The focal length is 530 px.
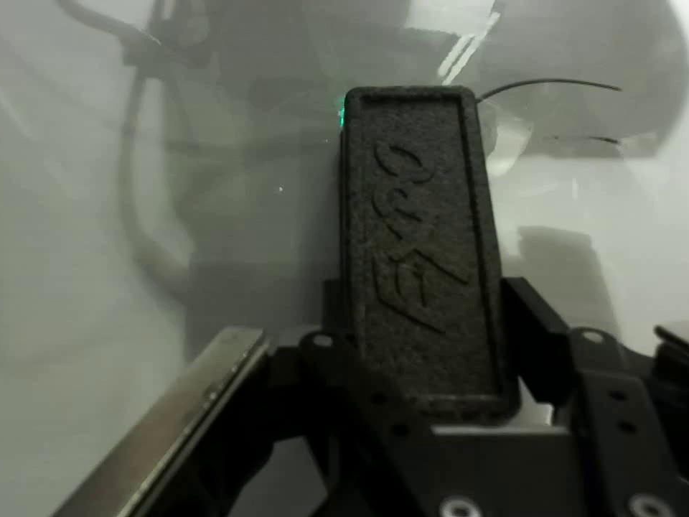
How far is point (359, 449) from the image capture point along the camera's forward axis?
0.286 feet

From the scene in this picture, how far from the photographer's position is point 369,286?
0.157 m

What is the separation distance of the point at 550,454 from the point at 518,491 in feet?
0.039

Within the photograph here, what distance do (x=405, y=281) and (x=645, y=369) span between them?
0.064 m

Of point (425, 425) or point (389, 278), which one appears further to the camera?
point (389, 278)

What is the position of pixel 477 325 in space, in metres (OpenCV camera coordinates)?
(0.038, 0.019, 0.151)

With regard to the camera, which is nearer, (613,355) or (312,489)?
(613,355)

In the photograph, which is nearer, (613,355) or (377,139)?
(613,355)

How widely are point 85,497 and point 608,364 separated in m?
0.104

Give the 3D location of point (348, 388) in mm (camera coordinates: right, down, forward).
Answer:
(1, 24, 98)

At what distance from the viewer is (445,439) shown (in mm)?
94

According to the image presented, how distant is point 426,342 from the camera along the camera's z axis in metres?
0.149

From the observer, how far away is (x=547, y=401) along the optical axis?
135mm

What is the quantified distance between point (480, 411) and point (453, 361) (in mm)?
15

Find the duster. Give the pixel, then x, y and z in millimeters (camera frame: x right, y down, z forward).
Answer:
(419, 237), at (23, -7, 162)

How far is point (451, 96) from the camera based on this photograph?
0.185 meters

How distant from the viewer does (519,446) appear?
0.094m

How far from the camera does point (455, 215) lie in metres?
0.166
